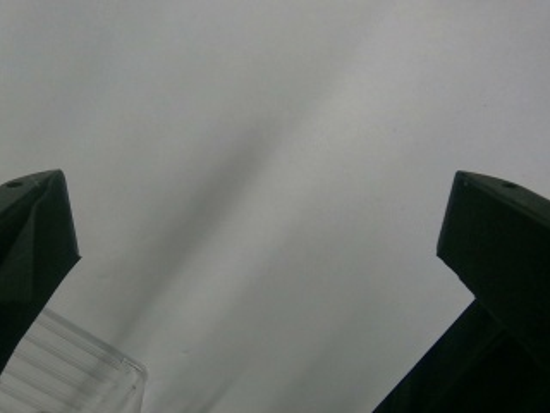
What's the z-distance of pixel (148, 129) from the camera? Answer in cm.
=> Estimated at 16 cm.
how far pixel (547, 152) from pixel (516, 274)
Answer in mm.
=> About 164 mm.
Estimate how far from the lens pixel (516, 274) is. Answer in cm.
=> Roughly 7 cm from the viewpoint.
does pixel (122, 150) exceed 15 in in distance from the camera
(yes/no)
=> No.
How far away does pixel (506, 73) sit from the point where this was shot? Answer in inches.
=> Roughly 7 in.
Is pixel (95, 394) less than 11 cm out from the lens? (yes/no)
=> No.
